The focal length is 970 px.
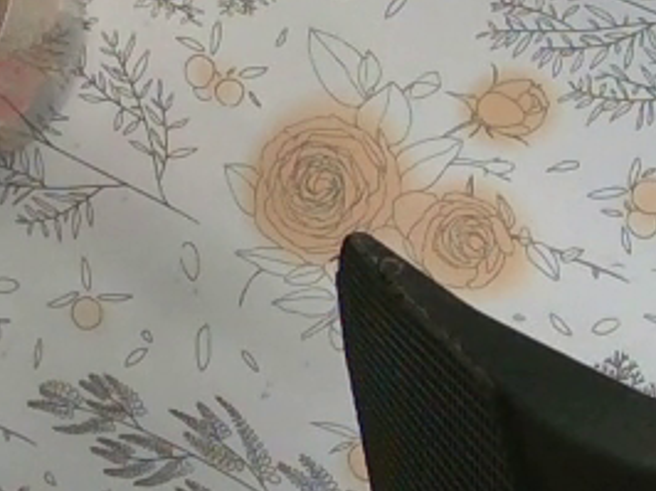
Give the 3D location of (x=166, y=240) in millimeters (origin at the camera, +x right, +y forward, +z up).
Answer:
(-47, 277, 1)

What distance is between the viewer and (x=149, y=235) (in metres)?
0.28

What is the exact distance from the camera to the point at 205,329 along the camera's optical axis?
0.917 ft

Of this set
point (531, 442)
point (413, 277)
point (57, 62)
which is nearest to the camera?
point (531, 442)

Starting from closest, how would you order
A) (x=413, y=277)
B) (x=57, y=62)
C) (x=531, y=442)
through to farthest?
1. (x=531, y=442)
2. (x=413, y=277)
3. (x=57, y=62)

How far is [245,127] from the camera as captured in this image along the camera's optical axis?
27.7 cm

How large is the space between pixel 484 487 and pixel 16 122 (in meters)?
0.20

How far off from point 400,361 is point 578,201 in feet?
0.58

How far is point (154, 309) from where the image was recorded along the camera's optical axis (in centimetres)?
27.8

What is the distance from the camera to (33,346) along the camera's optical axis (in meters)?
0.28

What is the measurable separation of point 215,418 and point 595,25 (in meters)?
0.15

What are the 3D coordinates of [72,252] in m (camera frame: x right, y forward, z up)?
(-0.074, 0.275, -0.003)

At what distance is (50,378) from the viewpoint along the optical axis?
27.7 cm

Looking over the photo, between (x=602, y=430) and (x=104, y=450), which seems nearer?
(x=602, y=430)

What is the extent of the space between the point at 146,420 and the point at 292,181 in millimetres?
80

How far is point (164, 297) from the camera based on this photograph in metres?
0.28

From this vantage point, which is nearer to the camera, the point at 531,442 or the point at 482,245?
the point at 531,442

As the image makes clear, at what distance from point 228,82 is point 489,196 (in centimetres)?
8.0

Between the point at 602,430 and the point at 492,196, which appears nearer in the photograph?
the point at 602,430

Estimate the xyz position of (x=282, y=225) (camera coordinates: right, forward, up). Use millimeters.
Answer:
(-14, 280, 6)

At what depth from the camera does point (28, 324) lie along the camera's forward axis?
0.28 meters

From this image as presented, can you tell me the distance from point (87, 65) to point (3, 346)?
0.09 m

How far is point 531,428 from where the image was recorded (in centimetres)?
8.3
